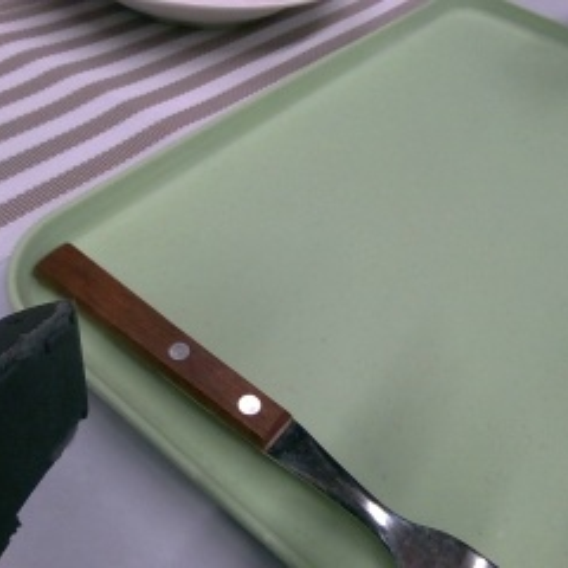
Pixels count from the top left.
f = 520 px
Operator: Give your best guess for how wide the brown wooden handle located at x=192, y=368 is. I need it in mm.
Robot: approx. 13 millimeters
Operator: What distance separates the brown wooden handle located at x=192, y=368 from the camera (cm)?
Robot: approx. 15.6 centimeters
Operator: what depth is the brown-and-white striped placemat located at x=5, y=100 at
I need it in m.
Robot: approx. 0.242 meters
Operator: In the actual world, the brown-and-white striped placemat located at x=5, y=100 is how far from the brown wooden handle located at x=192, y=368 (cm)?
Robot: approx. 17.7 centimeters
